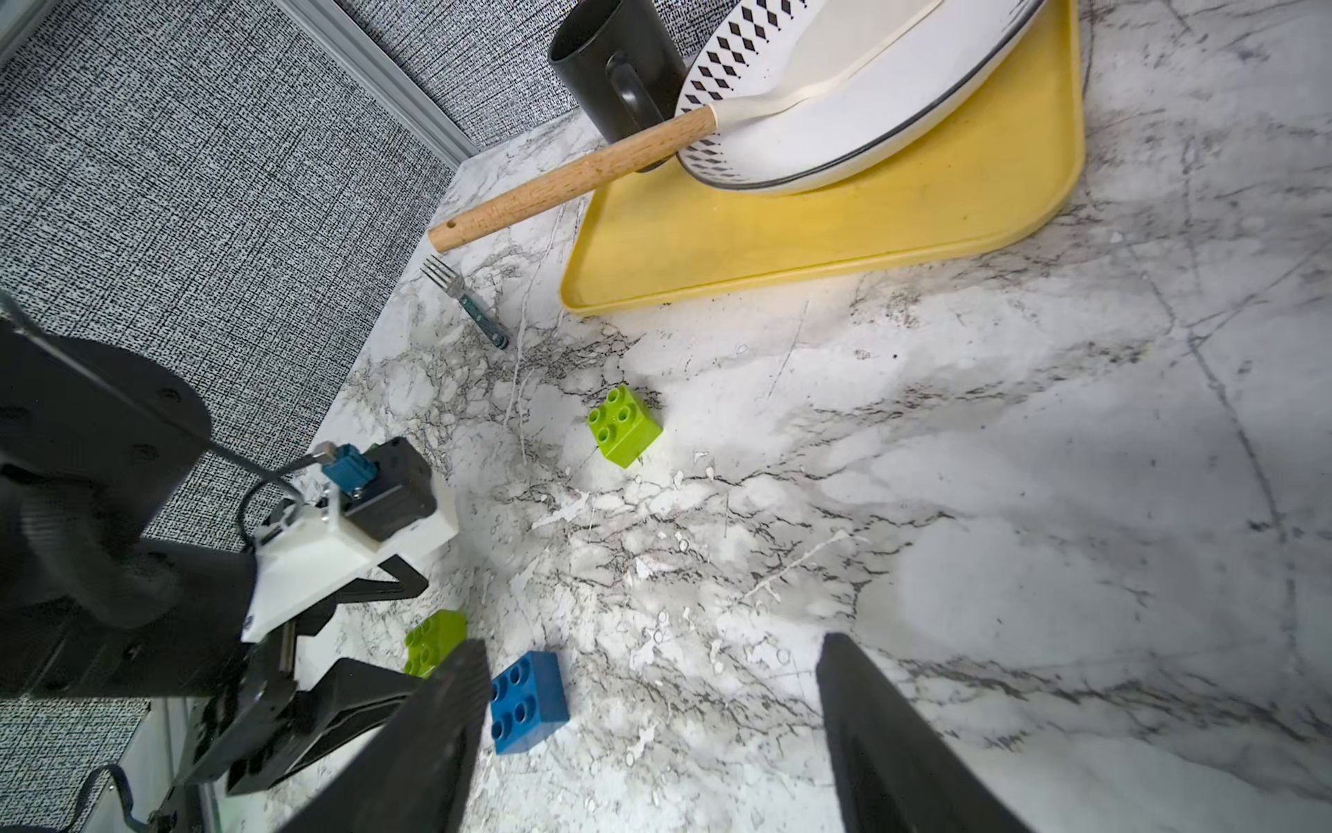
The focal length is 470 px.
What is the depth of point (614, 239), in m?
0.38
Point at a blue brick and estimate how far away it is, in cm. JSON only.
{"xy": [529, 709], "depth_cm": 22.7}
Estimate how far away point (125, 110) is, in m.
0.53
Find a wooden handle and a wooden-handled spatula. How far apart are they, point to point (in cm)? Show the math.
Wooden handle: pixel (649, 146), depth ≈ 28.5 cm
Wooden-handled spatula: pixel (853, 30), depth ≈ 28.8 cm
Offset in the image plane ≈ 14.4 cm
Depth offset = 28.8 − 28.5 = 0.3 cm
Total distance = √(offset in the image plane² + depth offset²) = √(14.4² + 0.3²) = 14.4 cm
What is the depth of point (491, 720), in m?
0.26
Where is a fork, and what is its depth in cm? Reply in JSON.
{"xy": [437, 270], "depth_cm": 55.0}
